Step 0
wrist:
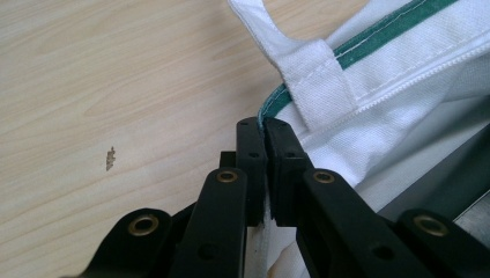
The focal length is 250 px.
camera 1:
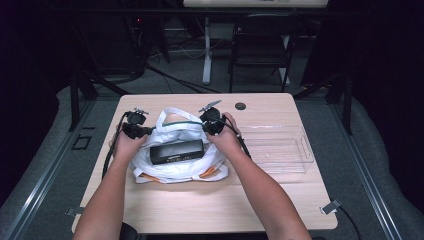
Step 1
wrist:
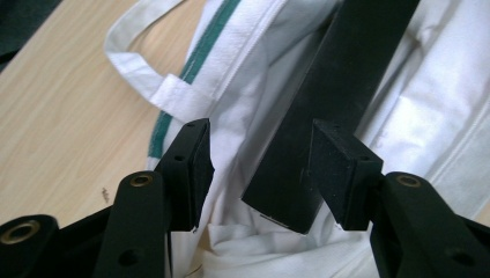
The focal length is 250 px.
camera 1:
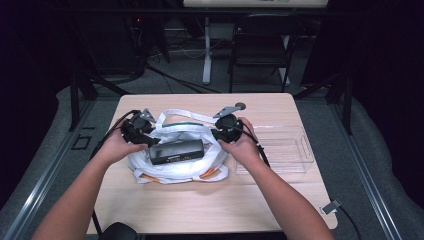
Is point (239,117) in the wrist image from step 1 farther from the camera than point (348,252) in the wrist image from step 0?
Yes
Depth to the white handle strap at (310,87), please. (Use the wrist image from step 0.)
Around 10.0 centimeters
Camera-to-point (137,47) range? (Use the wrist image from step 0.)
Around 19.6 centimeters
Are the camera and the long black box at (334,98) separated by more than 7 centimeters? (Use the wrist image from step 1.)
Yes
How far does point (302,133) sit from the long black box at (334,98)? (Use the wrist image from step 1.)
Around 3.2 centimeters
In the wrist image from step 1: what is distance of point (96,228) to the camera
Around 7.0 centimeters
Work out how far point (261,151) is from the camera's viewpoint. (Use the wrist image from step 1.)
Around 22.7 centimeters
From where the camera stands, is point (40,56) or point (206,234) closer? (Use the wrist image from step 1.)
Point (206,234)
